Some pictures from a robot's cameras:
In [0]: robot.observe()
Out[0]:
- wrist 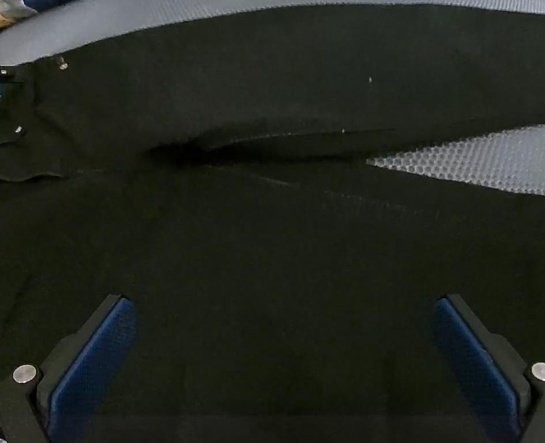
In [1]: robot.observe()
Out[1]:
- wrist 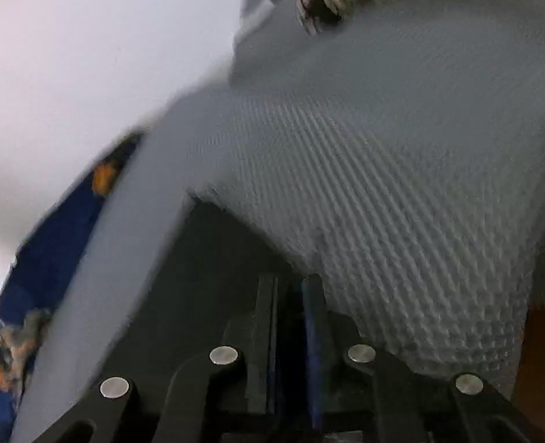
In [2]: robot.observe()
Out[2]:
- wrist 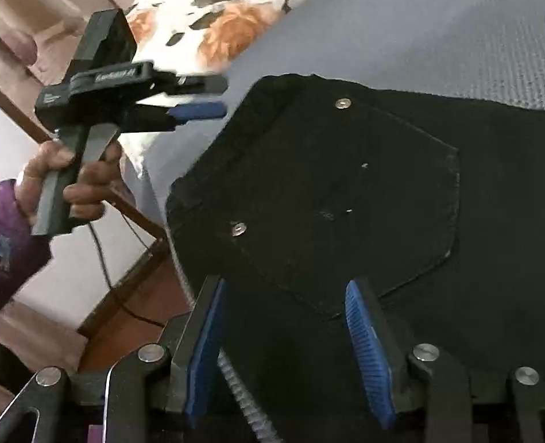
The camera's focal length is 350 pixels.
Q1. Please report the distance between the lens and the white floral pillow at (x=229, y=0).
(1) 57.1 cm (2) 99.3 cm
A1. 1

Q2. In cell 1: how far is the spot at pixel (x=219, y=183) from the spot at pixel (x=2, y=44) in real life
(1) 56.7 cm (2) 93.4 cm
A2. 1

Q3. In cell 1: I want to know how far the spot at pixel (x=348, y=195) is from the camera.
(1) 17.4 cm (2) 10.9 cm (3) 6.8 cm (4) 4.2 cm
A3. 1

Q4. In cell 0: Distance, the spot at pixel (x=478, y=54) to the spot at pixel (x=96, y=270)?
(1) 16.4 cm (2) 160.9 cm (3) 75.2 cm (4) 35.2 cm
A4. 4

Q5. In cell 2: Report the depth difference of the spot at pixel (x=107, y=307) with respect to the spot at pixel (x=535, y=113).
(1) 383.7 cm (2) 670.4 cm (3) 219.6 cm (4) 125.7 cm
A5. 4

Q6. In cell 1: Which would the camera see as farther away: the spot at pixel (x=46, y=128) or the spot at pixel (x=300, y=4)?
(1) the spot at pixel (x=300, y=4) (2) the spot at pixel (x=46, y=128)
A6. 2

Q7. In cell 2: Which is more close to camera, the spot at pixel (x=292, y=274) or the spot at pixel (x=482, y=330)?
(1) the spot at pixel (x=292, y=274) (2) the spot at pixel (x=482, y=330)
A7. 2

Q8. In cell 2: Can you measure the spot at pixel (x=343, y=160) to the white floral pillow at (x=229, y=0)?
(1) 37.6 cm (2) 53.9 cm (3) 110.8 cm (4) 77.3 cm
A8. 2

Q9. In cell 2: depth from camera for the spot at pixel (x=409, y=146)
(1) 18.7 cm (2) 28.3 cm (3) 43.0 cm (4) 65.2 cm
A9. 1

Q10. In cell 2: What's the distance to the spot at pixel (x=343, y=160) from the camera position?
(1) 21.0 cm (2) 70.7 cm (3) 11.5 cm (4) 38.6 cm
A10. 1

